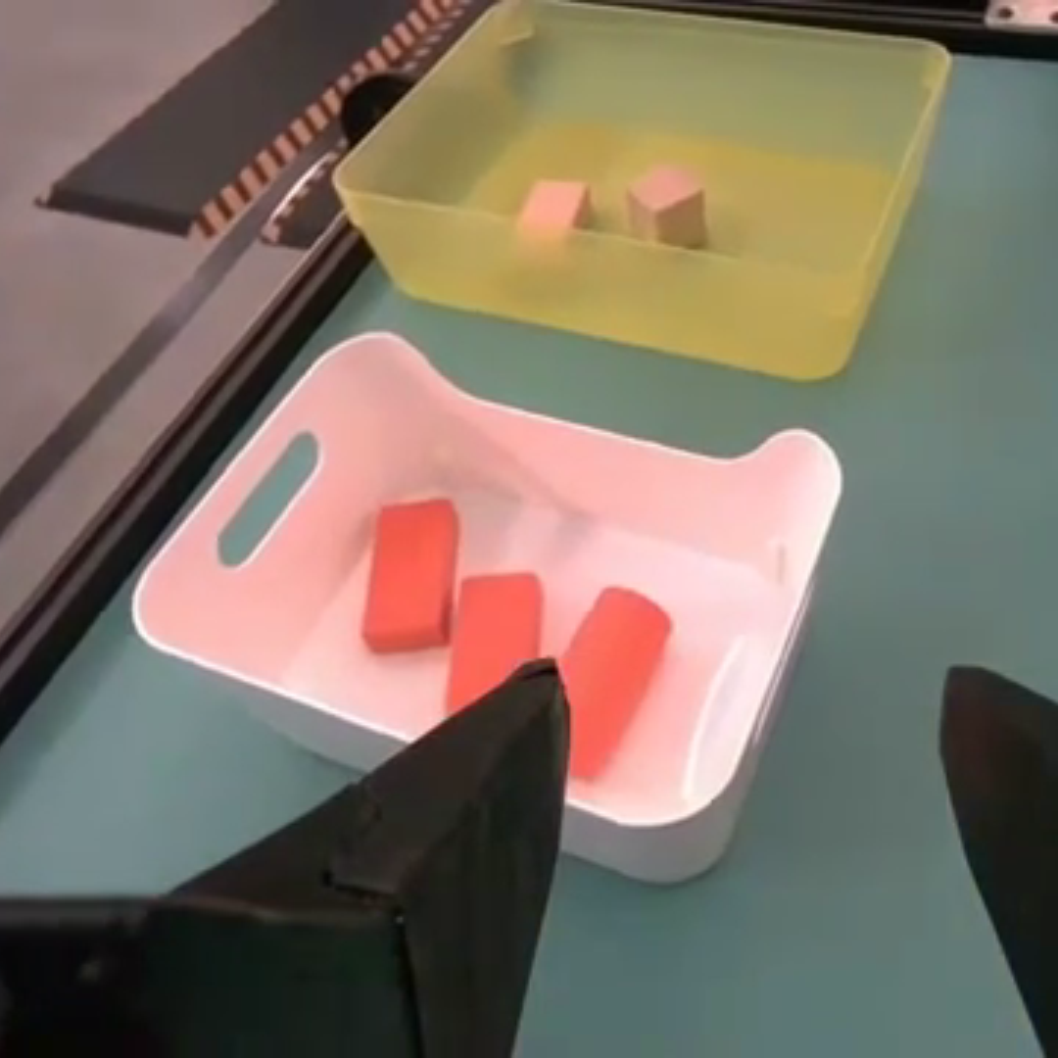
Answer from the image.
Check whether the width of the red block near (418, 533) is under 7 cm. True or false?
True.
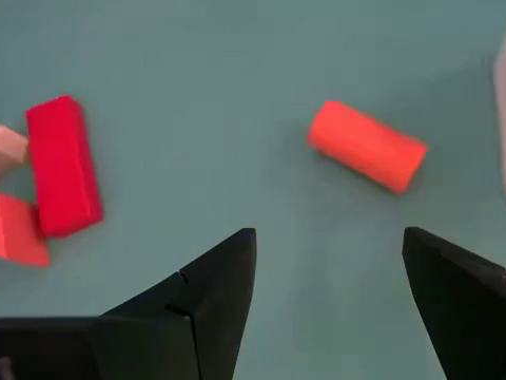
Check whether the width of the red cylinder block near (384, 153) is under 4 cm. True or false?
True.
